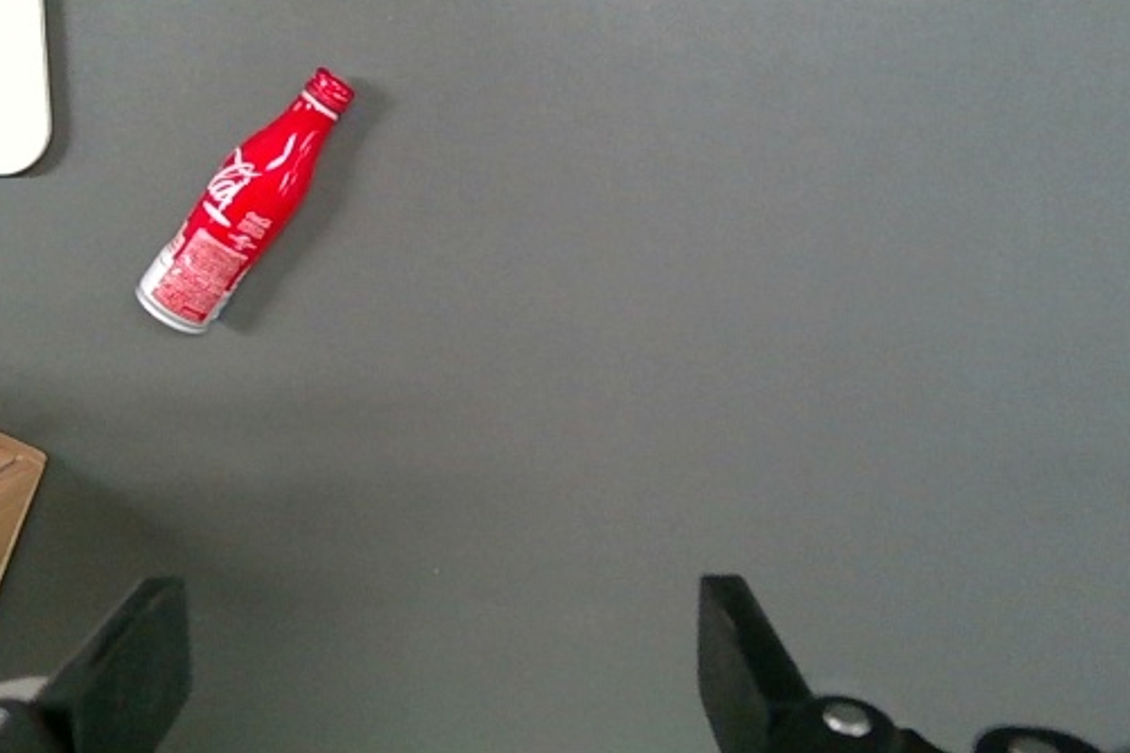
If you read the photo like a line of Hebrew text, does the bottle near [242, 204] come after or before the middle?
after
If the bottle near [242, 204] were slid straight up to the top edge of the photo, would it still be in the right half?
no
